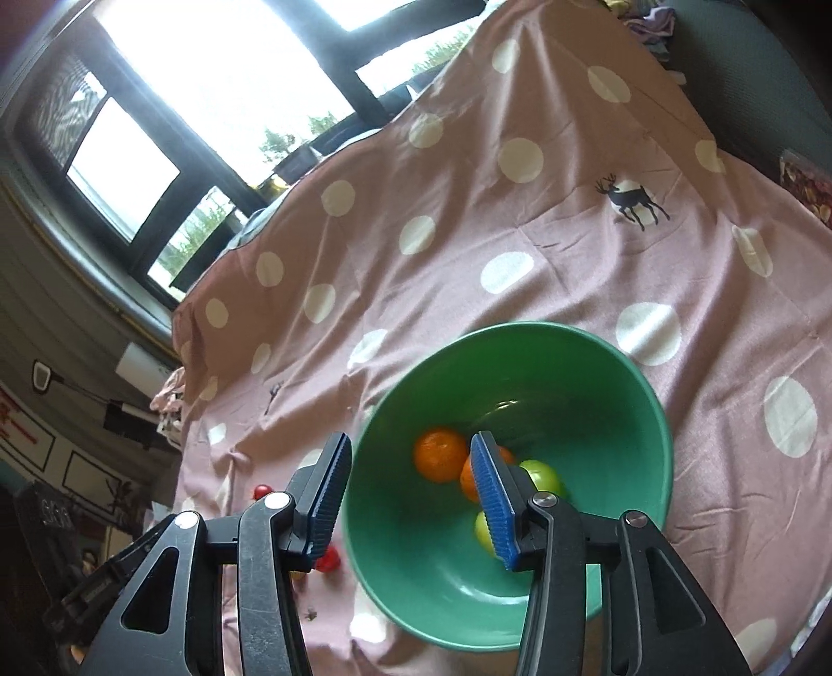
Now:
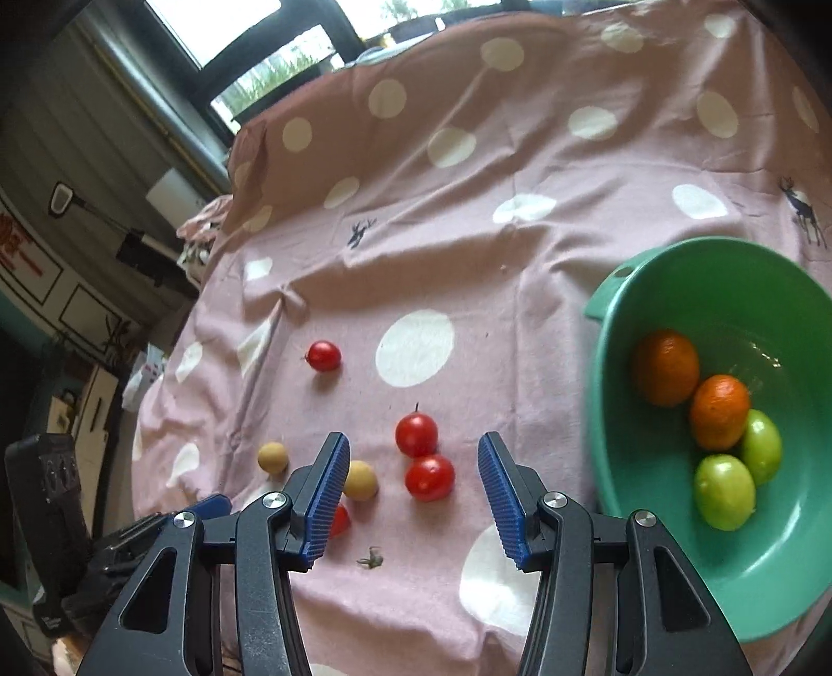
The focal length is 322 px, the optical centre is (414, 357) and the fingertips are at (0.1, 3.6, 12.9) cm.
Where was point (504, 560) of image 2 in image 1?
[369, 601]
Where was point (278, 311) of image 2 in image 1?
[232, 468]
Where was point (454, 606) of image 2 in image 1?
[346, 629]
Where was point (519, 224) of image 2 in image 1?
[352, 372]
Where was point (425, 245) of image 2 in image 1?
[302, 403]
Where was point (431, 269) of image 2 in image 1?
[310, 421]
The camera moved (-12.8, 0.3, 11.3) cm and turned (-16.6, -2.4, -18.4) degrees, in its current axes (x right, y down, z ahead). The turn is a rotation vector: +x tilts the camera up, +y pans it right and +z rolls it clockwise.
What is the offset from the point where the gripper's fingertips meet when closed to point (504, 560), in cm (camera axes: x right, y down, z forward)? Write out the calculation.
Same point in image 1: (369, 601)
Lens distortion: too large to triangulate
Estimated depth ≈ 14.6 cm
Right of the camera ≈ 4.9 cm
Down from the camera ≈ 11.2 cm
Offset = (right, down, depth) − fingertips = (4.9, 11.2, 14.6) − (0.1, 3.6, 12.9) = (4.8, 7.6, 1.7) cm
Between the fingers? no
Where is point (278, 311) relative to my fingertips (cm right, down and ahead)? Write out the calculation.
Same point in image 1: (232, 468)
Lens distortion: too large to triangulate
Estimated depth ≈ 32.0 cm
Right of the camera ≈ -14.5 cm
Down from the camera ≈ -4.9 cm
Offset = (right, down, depth) − fingertips = (-14.5, -4.9, 32.0) − (0.1, 3.6, 12.9) = (-14.6, -8.5, 19.1) cm
Between the fingers? no
